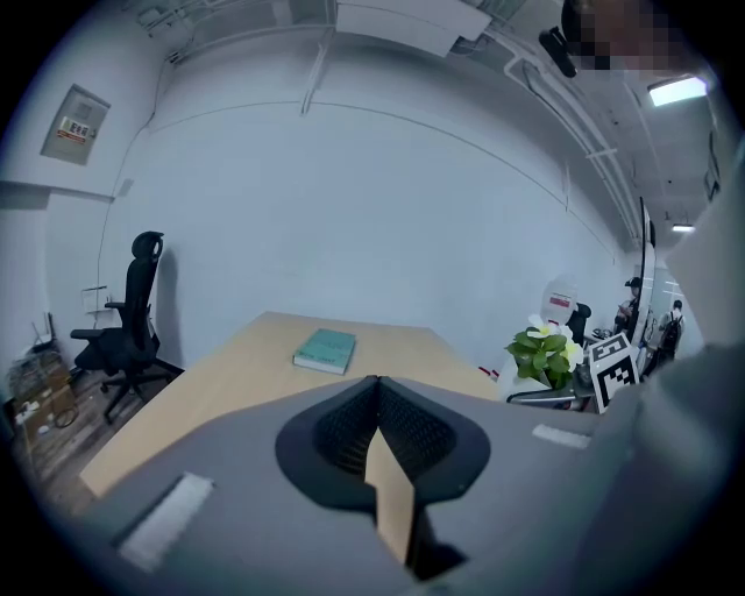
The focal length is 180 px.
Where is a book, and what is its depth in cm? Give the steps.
Position in the image: (326, 347)
Opposite edges: (301, 345), (352, 355)
Size in the image = √((352 - 301)² + (355 - 345)²) = 52 px
Physical size ≈ 17.3 cm
Distance from the camera = focal length · physical size / size in the image = 180 · 17.3 / 52 = 59.9 cm
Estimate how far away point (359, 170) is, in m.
0.868
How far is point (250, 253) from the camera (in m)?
0.864
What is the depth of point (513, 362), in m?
0.223
